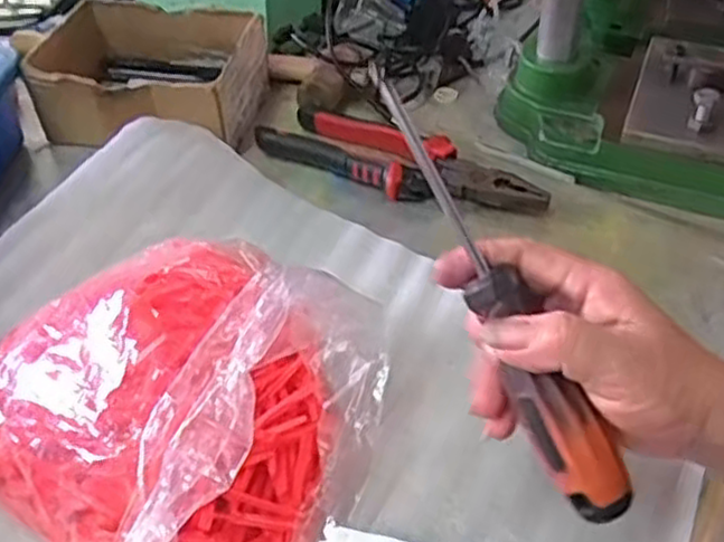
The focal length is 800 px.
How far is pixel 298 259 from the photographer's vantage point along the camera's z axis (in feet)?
1.811

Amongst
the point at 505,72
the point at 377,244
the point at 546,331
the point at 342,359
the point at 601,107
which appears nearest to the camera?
the point at 546,331

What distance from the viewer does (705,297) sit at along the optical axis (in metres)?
0.497

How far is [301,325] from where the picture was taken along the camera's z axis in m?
0.388

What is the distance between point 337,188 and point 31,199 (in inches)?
8.99

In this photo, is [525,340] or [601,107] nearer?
[525,340]

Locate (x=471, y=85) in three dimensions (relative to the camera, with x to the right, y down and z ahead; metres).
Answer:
(0.100, -0.170, 0.720)

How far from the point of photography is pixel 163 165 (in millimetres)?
562

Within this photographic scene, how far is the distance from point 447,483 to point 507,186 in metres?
0.235

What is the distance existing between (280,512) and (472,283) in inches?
5.86

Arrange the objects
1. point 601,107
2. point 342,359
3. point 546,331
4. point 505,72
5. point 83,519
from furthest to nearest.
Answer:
point 505,72, point 601,107, point 342,359, point 83,519, point 546,331

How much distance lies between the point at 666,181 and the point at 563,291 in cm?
31.0

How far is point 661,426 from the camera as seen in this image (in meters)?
0.301

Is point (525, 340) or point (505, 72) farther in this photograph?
point (505, 72)

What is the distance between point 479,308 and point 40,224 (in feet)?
1.051

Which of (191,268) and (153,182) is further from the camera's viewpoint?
(153,182)

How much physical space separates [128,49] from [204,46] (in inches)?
2.77

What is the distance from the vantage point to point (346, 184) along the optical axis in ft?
1.943

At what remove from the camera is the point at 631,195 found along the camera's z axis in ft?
1.963

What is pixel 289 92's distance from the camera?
2.260ft

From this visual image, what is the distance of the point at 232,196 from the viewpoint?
1.865ft

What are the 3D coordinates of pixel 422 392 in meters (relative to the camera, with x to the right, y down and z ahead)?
(0.034, 0.069, 0.452)

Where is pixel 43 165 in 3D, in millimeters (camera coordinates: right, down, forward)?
(-252, -83, 639)
